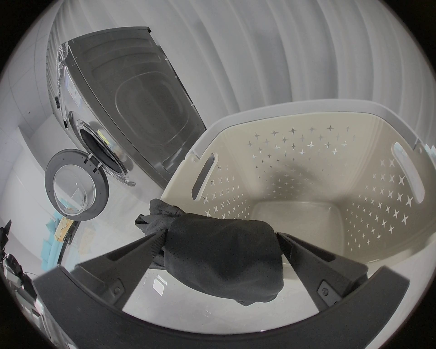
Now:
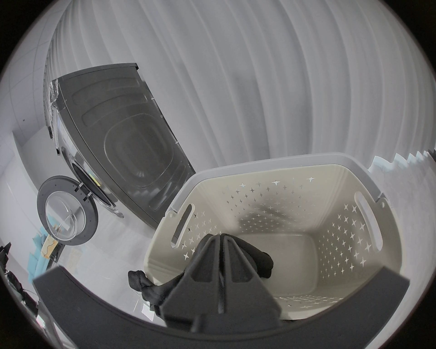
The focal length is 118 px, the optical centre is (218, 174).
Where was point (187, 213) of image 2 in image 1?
[210, 162]
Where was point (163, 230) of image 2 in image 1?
[182, 175]
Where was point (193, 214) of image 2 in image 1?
[216, 165]
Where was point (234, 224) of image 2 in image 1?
[257, 188]
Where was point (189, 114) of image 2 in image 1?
[206, 74]
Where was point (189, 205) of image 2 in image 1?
[212, 154]
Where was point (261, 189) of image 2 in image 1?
[293, 138]
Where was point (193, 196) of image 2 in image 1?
[217, 144]
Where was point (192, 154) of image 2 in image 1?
[209, 118]
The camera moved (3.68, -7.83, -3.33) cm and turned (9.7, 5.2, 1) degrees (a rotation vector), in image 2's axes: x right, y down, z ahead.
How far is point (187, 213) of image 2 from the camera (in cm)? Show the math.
In image 1: (210, 162)
Lens distortion: small
Without the rotation = (210, 162) rotated by (-9.7, -5.2, -1) degrees = (199, 182)
Shift in y = 182 − 213 = -31 px
Pixels from centre = 182 − 174 = 8 px
Depth = (focal length × move down − pixels from centre × move ahead) ÷ shift = (118 × (-7.83) − 8 × (-3.33)) ÷ (-31) = (-923.94 − (-26.64)) ÷ (-31) = -897.3 ÷ (-31) = 28.9 cm
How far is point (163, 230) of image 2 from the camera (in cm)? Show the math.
In image 1: (182, 175)
Lens distortion: too large to triangulate
Estimated depth ≈ 20.7 cm
